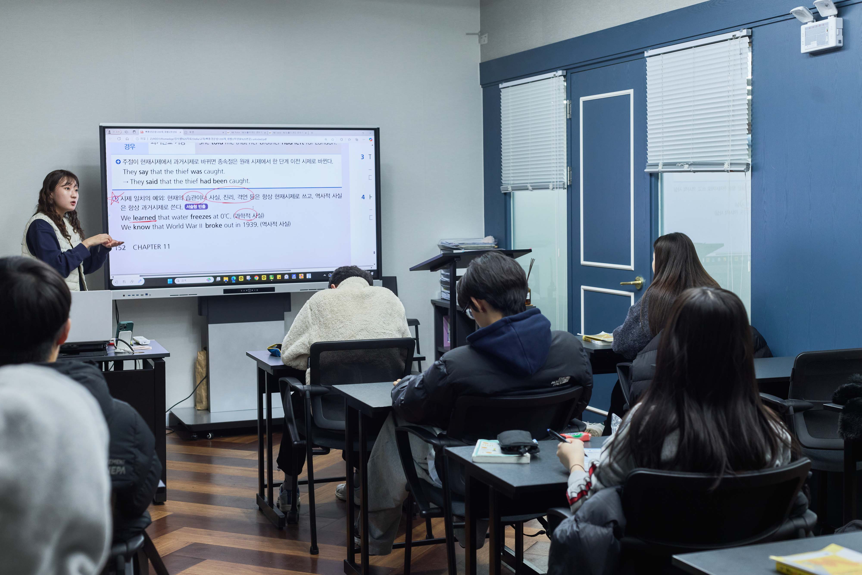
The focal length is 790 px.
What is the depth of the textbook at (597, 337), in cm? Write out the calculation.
Edges: (581, 336), (613, 337)
Actual span ≈ 16.1 cm
Span in the image = √((613 - 581)² + (337 - 336)²) = 32 px
Distance from the camera = focal length · actual span / span in the image = 790 · 16.1 / 32 = 397.5 cm
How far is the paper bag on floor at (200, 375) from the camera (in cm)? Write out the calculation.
Edges: (200, 350), (201, 410)
Actual span ≈ 39.6 cm
Span in the image = √((201 - 200)² + (410 - 350)²) = 60 px
Distance from the camera = focal length · actual span / span in the image = 790 · 39.6 / 60 = 521.4 cm
